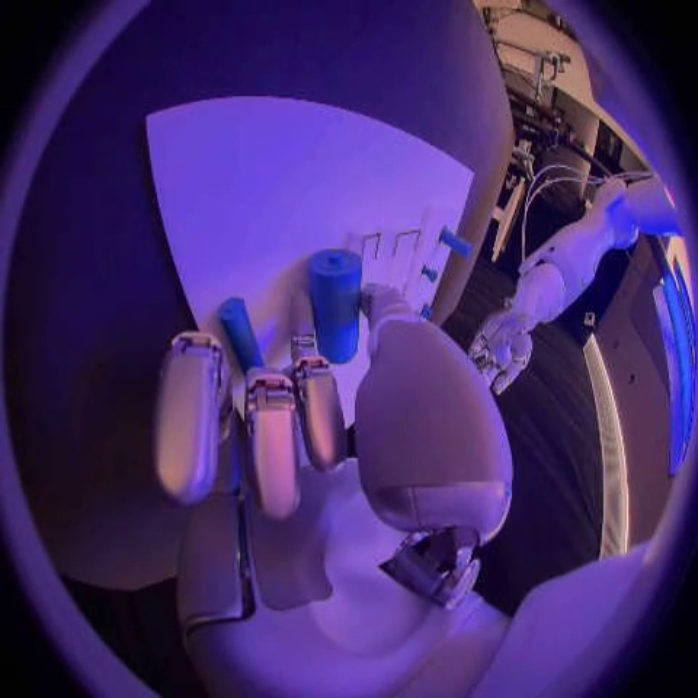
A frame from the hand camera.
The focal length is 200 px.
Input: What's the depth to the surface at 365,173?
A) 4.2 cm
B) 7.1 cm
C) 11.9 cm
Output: C
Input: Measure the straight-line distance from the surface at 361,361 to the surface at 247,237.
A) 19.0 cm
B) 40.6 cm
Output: A
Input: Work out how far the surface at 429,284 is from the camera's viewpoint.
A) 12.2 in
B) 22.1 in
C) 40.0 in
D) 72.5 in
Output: A
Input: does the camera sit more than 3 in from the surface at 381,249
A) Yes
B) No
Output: A
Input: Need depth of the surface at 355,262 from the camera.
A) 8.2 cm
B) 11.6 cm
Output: B
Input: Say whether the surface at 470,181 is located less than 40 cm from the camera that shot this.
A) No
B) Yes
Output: B
